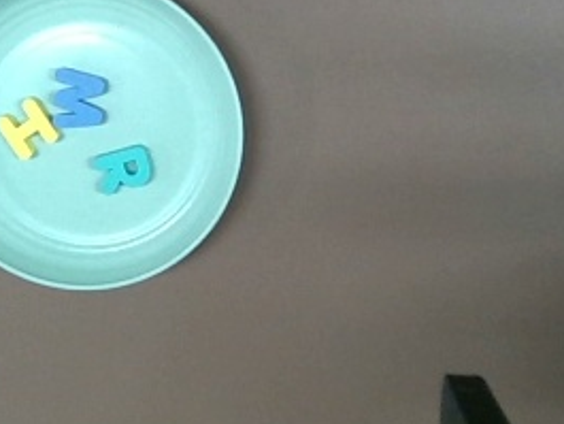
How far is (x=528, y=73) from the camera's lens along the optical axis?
1.744ft

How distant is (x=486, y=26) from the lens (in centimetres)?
52.2

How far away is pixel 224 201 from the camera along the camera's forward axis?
519mm

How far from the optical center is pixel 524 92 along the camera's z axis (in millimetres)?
535

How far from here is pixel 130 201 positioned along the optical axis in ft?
1.75

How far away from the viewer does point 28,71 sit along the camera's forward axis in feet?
1.66

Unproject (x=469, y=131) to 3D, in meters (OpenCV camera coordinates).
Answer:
(0.122, -0.053, 0.540)

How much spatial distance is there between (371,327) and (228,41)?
8.45 inches

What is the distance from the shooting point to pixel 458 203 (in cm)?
55.3

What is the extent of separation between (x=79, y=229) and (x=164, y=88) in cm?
10.8

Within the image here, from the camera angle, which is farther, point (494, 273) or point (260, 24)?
point (494, 273)

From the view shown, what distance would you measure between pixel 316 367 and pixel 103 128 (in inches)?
8.51

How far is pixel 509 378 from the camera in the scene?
0.59 metres

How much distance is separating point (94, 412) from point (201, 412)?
7.3 cm

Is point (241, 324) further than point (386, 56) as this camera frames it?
Yes

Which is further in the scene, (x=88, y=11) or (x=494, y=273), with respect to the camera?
(x=494, y=273)

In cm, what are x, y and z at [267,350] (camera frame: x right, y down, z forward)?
(-1.1, 9.2, 57.5)

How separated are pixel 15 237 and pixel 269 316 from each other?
0.573 ft

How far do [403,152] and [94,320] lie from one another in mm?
234

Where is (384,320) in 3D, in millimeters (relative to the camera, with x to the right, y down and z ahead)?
(68, 71, 573)

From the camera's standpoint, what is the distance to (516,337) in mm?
581
